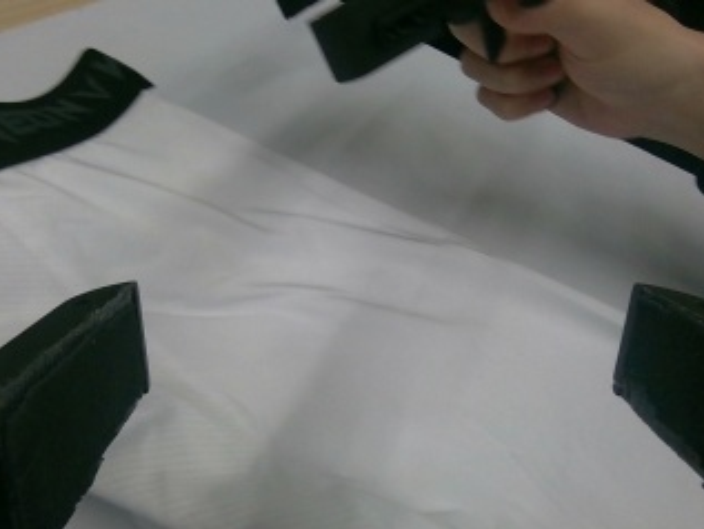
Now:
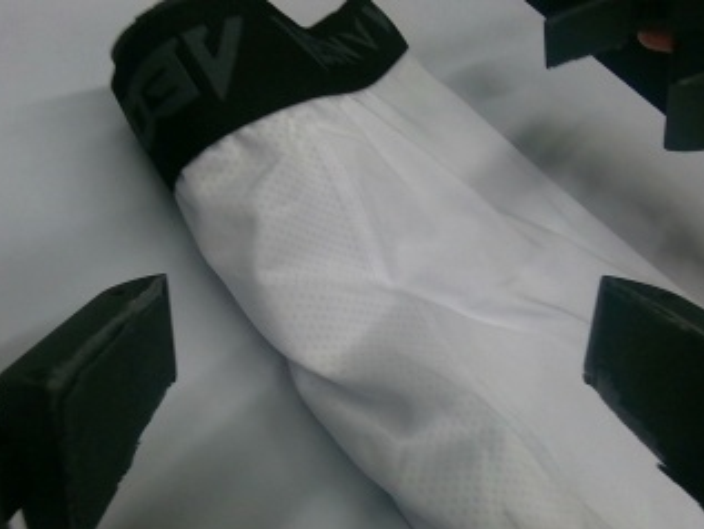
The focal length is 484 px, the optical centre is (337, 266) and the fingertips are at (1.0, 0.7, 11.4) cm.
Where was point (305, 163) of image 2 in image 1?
out of view
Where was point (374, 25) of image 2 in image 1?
[106, 76]
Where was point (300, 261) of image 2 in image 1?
out of view
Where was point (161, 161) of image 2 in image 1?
out of view
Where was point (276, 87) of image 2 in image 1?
out of view
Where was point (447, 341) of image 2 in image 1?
[158, 342]
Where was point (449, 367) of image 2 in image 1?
[155, 364]
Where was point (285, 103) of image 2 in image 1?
out of view
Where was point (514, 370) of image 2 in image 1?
[234, 351]
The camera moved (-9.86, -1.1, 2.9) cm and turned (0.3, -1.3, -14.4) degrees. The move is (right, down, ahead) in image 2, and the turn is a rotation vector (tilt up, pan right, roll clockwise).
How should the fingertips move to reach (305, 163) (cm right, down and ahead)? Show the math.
Same point in image 1: out of view, so can't triangulate
Depth ≈ 13.9 cm
Right of the camera = (x - centre x) · depth / focal length = (305 - 337) · 13.9 / 484 = -0.9 cm
Down from the camera = (y - centre y) · depth / focal length = (163 - 266) · 13.9 / 484 = -3.0 cm
From the fingertips = (right, down, depth) - fingertips = (-0.9, -3.0, 13.9) - (1.0, 0.7, 11.4) = (-1.9, -3.7, 2.5) cm
Between the fingers? no
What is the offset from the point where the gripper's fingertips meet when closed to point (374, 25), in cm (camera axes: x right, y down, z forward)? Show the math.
Same point in image 1: (106, 76)
Lens distortion: small
With the camera's turn undone = (106, 76) rotated by (-0.3, 1.3, 14.4) degrees = (173, 31)
Shift in x = 173 - 374 = -201 px
Pixels from centre = 173 - 337 = -164 px
Depth = (focal length · move right - pixels from centre · move ahead) / shift = (484 · (-9.86) - (-164) · 2.9) / (-201) = (-4772.24 - (-475.6)) / (-201) = -4296.64 / (-201) = 21.4 cm
Right of the camera = (x - centre x) · depth / focal length = (374 - 337) · 21.4 / 484 = 1.6 cm
Down from the camera = (y - centre y) · depth / focal length = (25 - 266) · 21.4 / 484 = -10.7 cm
From the fingertips = (right, down, depth) - fingertips = (1.6, -10.7, 21.4) - (1.0, 0.7, 11.4) = (0.6, -11.4, 10.0) cm
Between the fingers? no
